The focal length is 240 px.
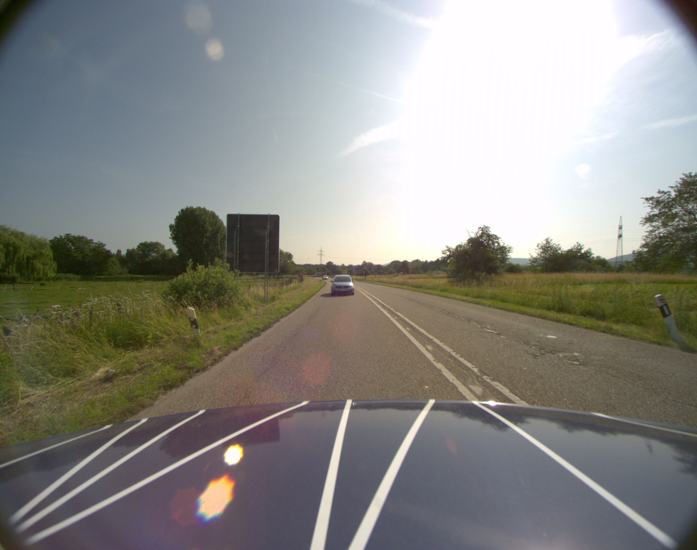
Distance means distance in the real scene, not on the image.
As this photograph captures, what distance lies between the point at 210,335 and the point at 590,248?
252 feet

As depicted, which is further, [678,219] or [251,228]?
[678,219]

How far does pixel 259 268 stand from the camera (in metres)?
14.3

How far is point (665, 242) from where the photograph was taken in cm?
3313

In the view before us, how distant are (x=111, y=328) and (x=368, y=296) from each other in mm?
14155

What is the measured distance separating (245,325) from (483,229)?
32.9 meters

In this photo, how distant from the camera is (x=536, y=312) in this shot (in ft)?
31.9

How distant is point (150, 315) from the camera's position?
6843mm

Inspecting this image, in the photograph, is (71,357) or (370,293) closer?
(71,357)

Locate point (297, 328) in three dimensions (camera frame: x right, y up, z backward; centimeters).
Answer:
(-173, -169, -806)

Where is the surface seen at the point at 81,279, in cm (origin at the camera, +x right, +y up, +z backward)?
(-8329, -64, -7605)

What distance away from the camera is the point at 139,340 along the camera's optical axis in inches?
225

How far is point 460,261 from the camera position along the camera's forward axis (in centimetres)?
3057

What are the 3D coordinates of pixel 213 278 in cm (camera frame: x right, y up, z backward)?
(-605, -2, -1089)

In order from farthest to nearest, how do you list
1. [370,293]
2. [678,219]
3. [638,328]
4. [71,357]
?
1. [678,219]
2. [370,293]
3. [638,328]
4. [71,357]

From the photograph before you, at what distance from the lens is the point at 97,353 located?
505 centimetres

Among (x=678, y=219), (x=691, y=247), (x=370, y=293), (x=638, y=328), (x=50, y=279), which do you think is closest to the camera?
(x=638, y=328)

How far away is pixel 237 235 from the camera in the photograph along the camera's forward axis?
46.9 feet

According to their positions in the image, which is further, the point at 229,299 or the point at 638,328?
the point at 229,299

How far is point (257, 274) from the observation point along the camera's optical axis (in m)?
14.3

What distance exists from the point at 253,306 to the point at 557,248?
2675 inches

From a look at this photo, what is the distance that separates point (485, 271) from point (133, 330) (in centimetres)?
3114

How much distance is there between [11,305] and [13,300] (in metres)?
9.27
